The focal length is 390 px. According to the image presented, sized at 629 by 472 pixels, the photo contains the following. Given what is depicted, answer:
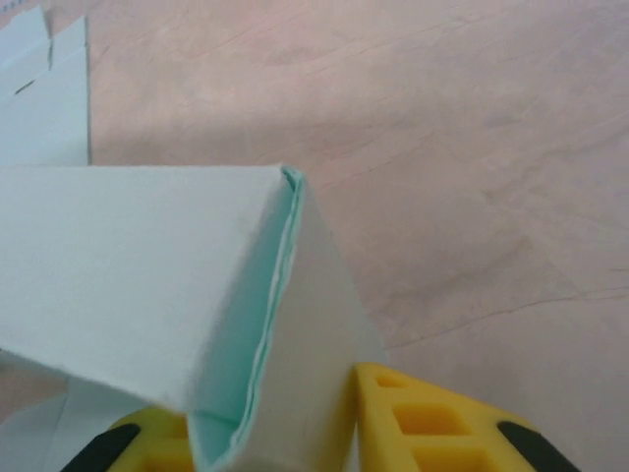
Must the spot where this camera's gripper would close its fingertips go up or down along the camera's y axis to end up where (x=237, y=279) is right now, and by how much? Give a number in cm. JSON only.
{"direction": "up", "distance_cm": 2.8}

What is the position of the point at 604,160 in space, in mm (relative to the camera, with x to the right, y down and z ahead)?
(106, -27, 137)

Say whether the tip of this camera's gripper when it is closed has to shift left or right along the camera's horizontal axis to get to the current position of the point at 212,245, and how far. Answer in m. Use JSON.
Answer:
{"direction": "left", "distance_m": 0.019}

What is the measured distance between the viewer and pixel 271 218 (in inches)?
2.83

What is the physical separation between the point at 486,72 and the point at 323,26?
0.315 feet

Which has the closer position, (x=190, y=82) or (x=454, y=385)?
(x=454, y=385)

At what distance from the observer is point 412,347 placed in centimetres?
13.8

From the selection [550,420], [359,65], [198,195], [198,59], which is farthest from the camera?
[198,59]

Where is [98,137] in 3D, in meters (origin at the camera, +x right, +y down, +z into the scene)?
(-0.141, -0.067, 0.256)

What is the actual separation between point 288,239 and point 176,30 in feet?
0.85

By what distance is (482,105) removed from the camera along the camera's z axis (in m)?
0.16

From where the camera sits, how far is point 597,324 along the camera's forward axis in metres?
0.12

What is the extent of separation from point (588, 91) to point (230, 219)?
0.15 m

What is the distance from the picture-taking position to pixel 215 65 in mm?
238

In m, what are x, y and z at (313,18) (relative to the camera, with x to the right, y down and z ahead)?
(0.002, -0.126, 0.221)

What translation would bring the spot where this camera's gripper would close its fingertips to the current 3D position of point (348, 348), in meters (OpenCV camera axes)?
(0.008, -0.008, 0.001)

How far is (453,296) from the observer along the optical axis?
0.14 m

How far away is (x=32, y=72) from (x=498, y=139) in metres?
0.37

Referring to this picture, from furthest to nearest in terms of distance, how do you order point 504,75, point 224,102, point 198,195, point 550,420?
point 224,102
point 504,75
point 550,420
point 198,195

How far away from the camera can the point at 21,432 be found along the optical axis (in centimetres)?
18.6

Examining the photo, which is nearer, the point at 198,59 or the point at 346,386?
the point at 346,386

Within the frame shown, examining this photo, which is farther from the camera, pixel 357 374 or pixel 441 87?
pixel 441 87

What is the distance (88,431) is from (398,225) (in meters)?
0.16

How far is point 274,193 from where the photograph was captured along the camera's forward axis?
74 mm

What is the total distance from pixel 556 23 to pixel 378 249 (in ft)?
0.41

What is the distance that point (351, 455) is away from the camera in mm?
94

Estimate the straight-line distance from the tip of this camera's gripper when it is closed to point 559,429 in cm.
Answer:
7.9
